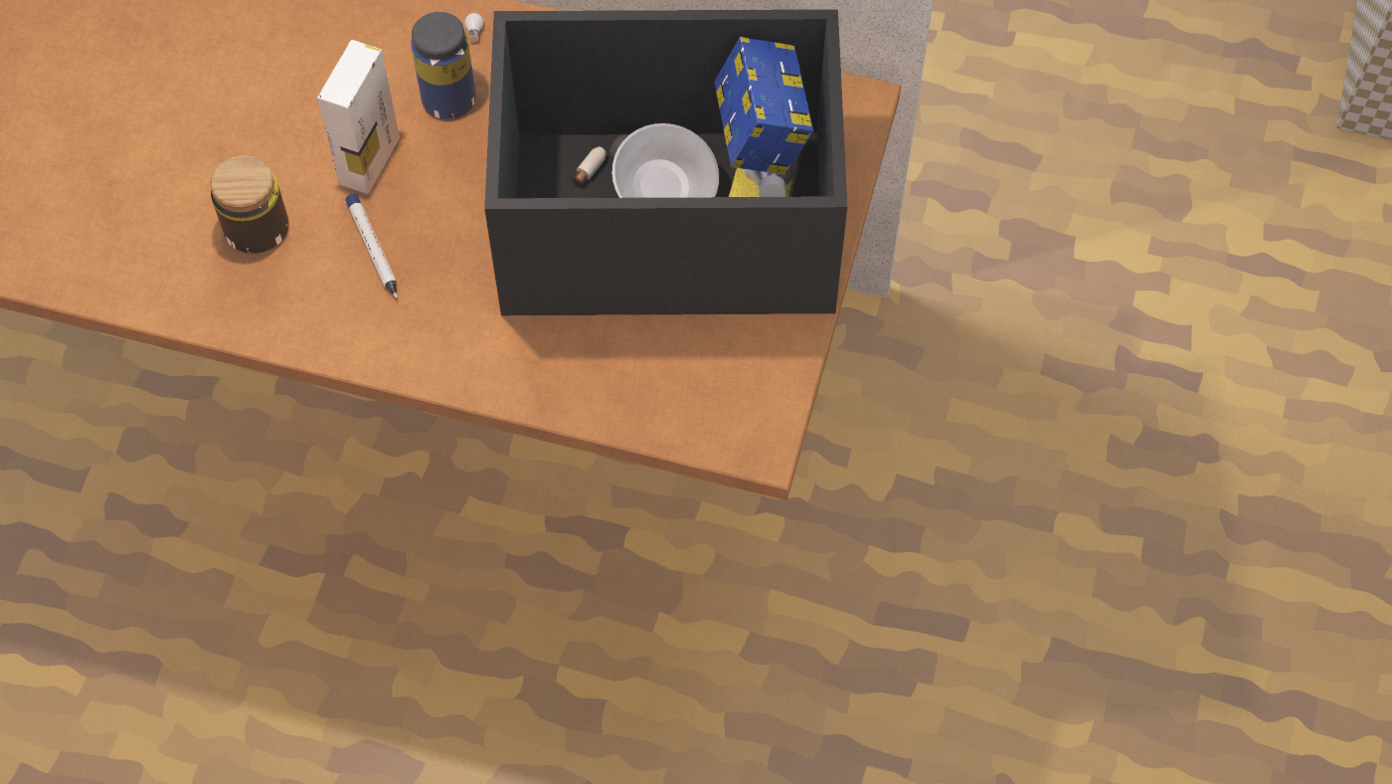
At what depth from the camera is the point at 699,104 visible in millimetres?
2537

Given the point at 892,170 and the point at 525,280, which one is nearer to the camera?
the point at 525,280

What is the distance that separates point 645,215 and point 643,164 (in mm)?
262

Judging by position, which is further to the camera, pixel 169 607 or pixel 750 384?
pixel 169 607

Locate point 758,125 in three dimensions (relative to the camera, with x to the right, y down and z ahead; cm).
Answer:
(6.7, -28.6, 234.2)

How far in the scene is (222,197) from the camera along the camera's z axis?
242.9 cm

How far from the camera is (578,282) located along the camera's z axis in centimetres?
240.9

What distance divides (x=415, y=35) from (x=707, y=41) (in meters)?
0.342

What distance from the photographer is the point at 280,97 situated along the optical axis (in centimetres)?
261.7

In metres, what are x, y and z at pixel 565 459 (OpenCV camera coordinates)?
(-0.189, 0.097, 3.147)

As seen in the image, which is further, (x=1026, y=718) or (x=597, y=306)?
(x=1026, y=718)

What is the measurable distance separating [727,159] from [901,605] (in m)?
0.780

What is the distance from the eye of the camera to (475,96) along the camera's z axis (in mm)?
2607

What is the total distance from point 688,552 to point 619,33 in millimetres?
912

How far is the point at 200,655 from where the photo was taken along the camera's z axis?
9.854 ft

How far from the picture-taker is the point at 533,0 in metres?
2.871

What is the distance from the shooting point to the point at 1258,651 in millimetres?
3007

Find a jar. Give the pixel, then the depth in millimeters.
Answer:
(442,65), 2502 millimeters
